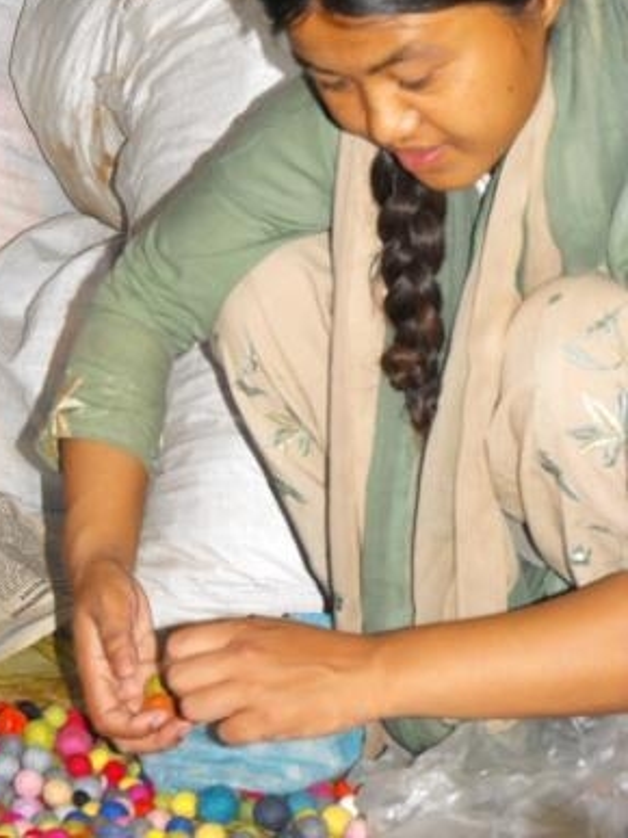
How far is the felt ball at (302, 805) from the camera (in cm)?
192.8
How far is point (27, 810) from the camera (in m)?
1.98
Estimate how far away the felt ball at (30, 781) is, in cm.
199.6
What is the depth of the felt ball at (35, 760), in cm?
201.3
